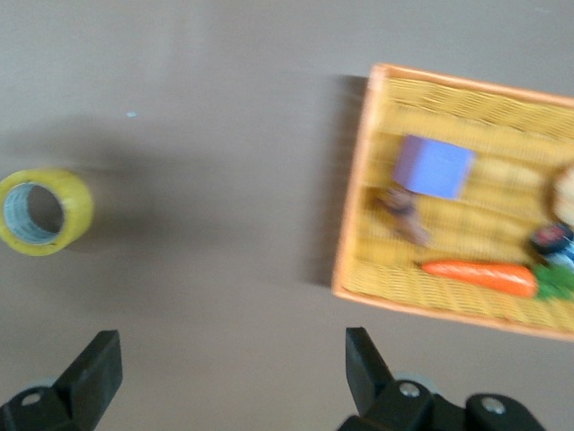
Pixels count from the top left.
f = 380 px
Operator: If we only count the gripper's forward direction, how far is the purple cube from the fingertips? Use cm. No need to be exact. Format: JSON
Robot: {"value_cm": 29}
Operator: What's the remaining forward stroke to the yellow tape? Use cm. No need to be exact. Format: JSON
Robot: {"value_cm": 33}
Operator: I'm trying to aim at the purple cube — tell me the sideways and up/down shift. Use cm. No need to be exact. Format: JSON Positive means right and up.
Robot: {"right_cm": 21, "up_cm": 6}
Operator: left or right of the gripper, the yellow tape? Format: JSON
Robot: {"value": "left"}
